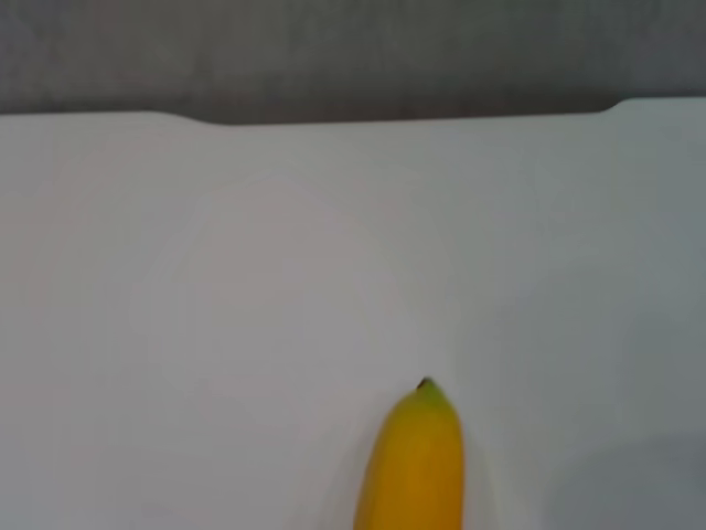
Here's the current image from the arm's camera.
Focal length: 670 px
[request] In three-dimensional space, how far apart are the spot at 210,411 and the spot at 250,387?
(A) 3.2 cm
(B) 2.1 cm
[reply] B
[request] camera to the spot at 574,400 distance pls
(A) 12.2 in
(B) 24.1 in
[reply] A
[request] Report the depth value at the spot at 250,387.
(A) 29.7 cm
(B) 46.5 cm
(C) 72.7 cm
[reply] A
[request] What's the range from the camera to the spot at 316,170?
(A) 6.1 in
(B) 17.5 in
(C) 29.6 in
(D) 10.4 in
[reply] B
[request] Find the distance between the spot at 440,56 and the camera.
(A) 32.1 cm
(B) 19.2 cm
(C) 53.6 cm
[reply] C
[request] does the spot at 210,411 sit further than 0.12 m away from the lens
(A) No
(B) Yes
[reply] B
